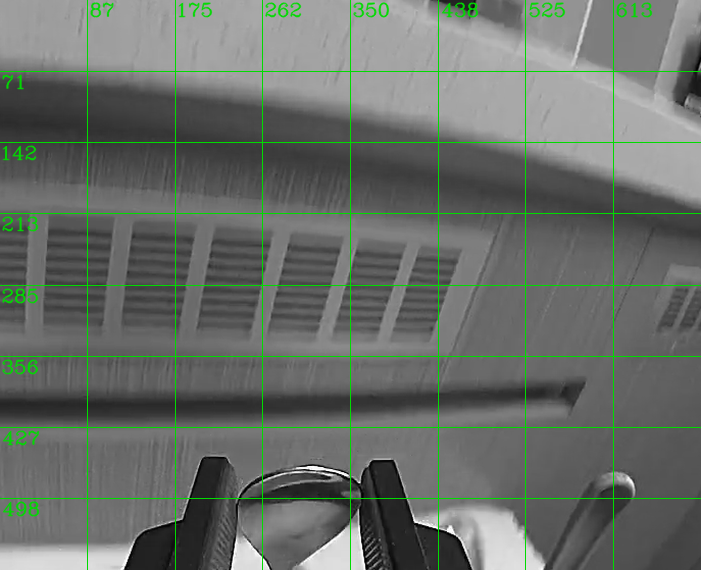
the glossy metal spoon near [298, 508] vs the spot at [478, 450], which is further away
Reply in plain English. Out of the glossy metal spoon near [298, 508] and the spot at [478, 450], the one further from the camera is the spot at [478, 450].
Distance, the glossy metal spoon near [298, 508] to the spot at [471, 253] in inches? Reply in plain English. Measured point to point, the glossy metal spoon near [298, 508] and the spot at [471, 253] are 10.0 in apart.
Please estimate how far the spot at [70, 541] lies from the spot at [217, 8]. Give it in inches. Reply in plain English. The straight-line distance between the spot at [70, 541] and the spot at [217, 8] is 12.1 in.
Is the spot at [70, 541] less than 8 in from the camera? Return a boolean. false
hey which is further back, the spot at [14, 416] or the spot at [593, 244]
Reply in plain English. Checking the spot at [14, 416] against the spot at [593, 244], the farther from the camera turns out to be the spot at [593, 244].
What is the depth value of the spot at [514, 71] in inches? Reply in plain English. From where the picture was taken, the spot at [514, 71] is about 11.1 in away.
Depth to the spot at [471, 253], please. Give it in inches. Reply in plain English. From the viewpoint of this photo, the spot at [471, 253] is 13.9 in away.
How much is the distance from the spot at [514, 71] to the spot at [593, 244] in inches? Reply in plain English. The segment joining the spot at [514, 71] and the spot at [593, 244] has a length of 6.3 in.
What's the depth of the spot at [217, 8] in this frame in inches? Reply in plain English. Measured from the camera, the spot at [217, 8] is 8.4 in away.
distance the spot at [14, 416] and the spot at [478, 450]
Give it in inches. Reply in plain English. The distance separating the spot at [14, 416] and the spot at [478, 450] is roughly 12.4 in.
